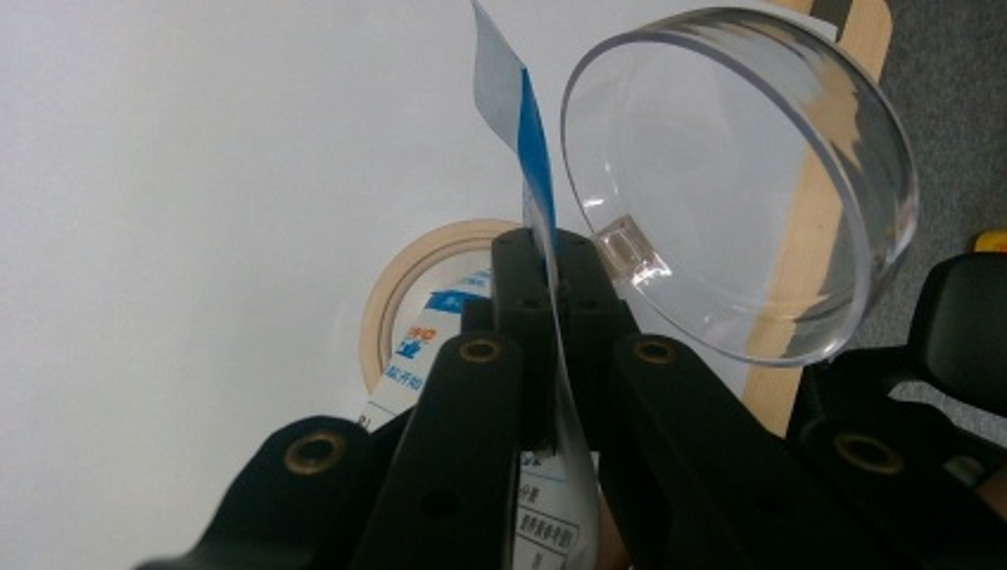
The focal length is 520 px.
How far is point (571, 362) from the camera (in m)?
0.089
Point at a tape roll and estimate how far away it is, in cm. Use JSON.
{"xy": [450, 252], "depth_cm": 16.4}
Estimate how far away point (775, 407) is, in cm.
26.8
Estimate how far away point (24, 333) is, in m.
0.250
